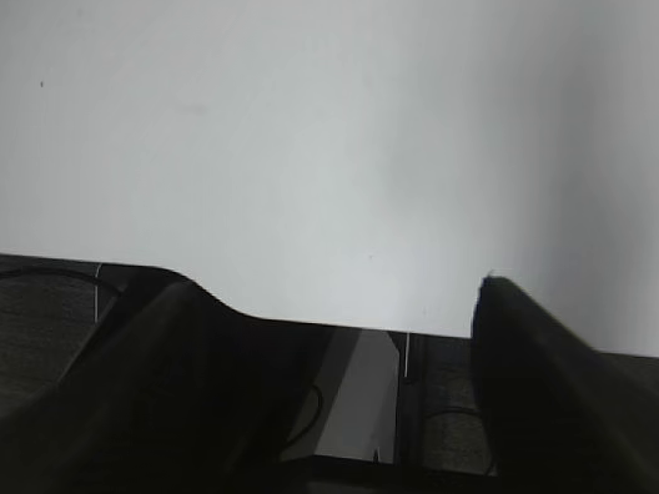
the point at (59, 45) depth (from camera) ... 13 inches
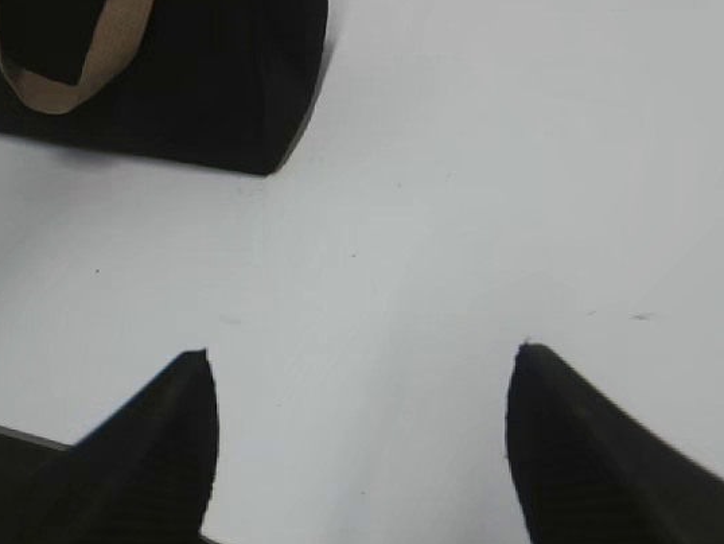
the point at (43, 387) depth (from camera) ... 14 inches
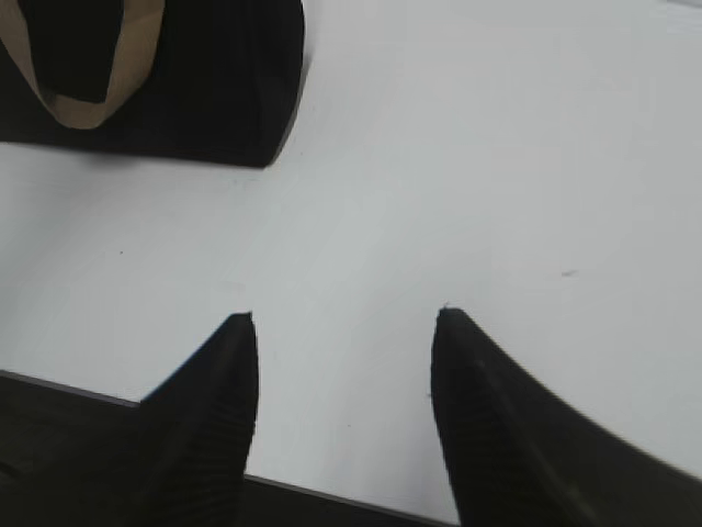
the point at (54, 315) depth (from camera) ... 14 inches
